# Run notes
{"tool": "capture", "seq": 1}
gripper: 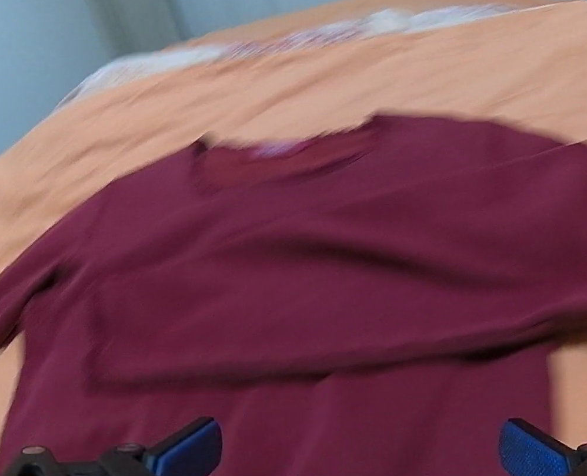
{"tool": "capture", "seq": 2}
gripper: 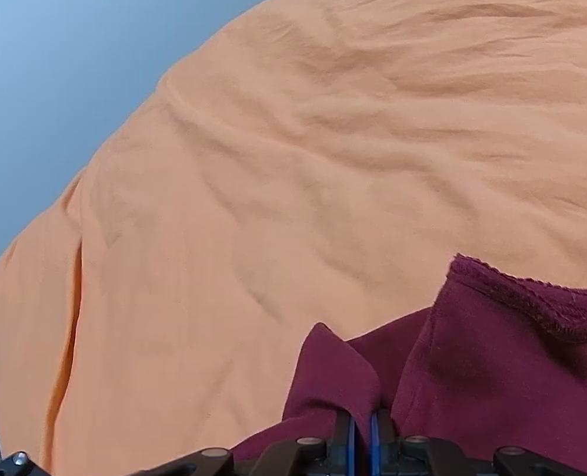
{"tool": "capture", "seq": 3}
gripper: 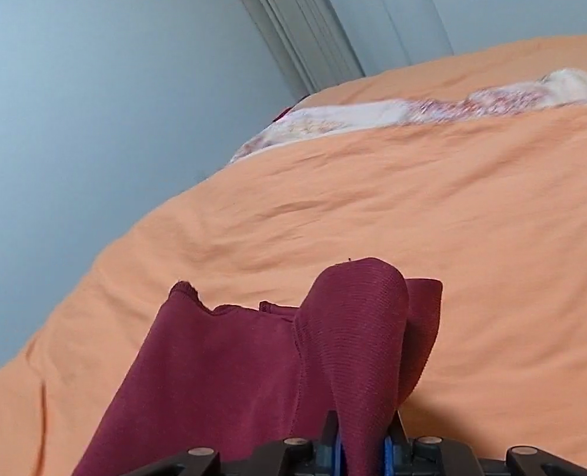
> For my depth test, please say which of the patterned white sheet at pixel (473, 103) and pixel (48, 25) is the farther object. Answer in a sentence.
In terms of distance to the camera, between the patterned white sheet at pixel (473, 103) and pixel (48, 25) the larger belongs to pixel (48, 25).
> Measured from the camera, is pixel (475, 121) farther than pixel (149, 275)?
nope
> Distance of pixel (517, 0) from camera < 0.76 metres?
nope
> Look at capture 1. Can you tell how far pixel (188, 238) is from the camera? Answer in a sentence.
Along the camera's viewing axis, pixel (188, 238) is 0.310 metres out.
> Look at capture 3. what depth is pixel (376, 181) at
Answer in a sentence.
Relative to the camera, pixel (376, 181) sits at a depth of 0.537 metres.
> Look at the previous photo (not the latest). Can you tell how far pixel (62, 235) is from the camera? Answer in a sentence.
The camera is separated from pixel (62, 235) by 0.534 metres.
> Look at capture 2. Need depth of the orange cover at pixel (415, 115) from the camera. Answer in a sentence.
The orange cover at pixel (415, 115) sits 0.292 metres from the camera.
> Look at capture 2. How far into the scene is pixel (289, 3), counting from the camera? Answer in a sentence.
Pixel (289, 3) appears at a camera distance of 0.499 metres.
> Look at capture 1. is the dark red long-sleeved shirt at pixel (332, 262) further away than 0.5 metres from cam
nope
